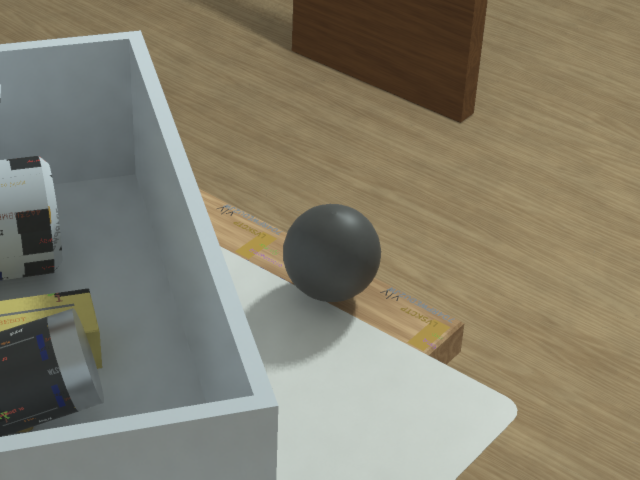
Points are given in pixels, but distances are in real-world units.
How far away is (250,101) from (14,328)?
181.0 cm

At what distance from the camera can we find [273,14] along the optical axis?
9.400 ft

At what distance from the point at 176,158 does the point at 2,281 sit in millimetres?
171

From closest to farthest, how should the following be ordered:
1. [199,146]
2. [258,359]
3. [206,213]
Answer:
[258,359]
[206,213]
[199,146]

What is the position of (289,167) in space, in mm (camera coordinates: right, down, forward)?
(-53, -126, 2418)

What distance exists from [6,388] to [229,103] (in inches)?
71.98

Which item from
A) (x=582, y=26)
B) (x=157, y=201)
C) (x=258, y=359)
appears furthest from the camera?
(x=582, y=26)

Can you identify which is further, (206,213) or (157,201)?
(157,201)

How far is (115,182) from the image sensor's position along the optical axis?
41.62 inches

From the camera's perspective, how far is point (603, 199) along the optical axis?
93.57 inches

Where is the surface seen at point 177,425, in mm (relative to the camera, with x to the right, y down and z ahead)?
(-70, 92, 690)

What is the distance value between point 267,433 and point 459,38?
1829 mm

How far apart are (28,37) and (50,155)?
5.856ft

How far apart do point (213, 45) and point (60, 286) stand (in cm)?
184.4

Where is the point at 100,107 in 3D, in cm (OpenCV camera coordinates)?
(-16.1, -9.7, 102.4)

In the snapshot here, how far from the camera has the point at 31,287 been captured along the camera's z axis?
3.127 ft

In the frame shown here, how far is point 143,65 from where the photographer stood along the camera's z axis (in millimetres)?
967

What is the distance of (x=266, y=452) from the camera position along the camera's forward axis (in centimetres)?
71.9

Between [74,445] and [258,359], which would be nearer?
[74,445]

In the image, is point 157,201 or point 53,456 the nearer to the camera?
point 53,456

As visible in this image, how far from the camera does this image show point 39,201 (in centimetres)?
91.3

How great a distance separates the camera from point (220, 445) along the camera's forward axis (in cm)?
70.7

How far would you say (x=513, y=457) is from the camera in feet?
6.168
